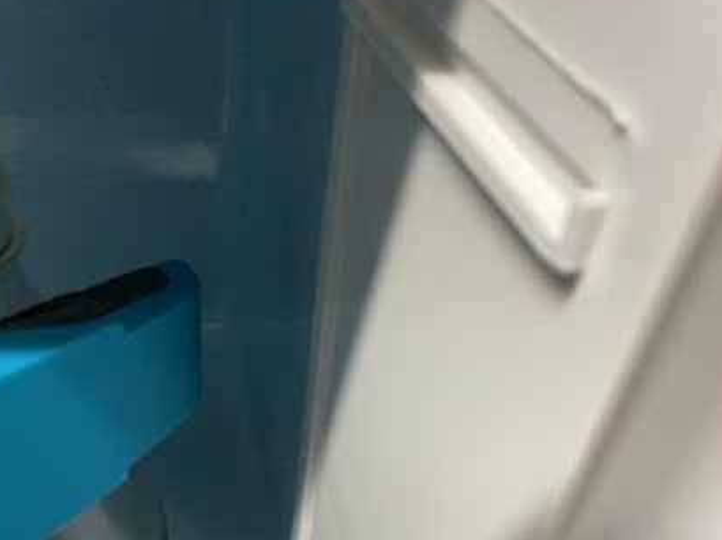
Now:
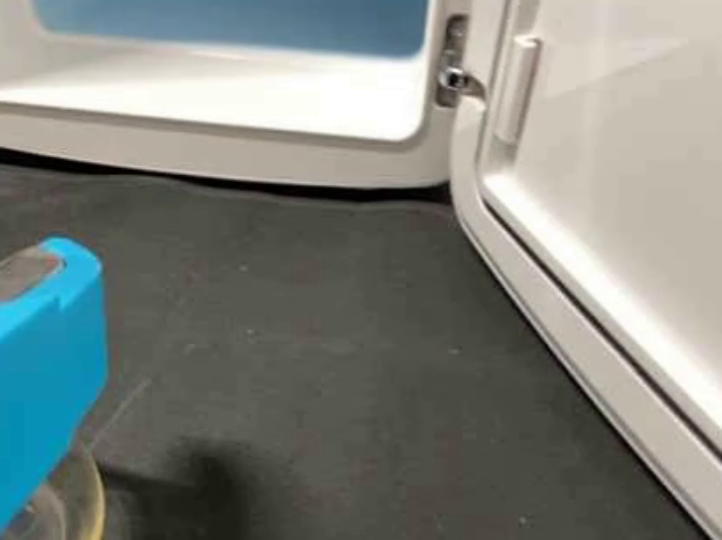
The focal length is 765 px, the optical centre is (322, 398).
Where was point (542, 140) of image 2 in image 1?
out of view
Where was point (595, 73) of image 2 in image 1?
out of view
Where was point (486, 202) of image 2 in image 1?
out of view
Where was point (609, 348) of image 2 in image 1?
out of view
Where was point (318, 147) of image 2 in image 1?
out of view
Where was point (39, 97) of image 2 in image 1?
out of view
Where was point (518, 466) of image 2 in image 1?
out of view
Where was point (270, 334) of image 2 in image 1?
out of view
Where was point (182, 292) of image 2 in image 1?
out of view
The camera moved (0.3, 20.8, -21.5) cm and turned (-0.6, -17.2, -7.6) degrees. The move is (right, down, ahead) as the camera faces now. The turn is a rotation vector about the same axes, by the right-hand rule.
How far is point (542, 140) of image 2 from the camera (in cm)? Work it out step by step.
Match in image 1: out of view, so can't triangulate
Depth: about 28.7 cm
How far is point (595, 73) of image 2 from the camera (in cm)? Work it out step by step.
Match in image 1: out of view, so can't triangulate
Depth: about 25.1 cm
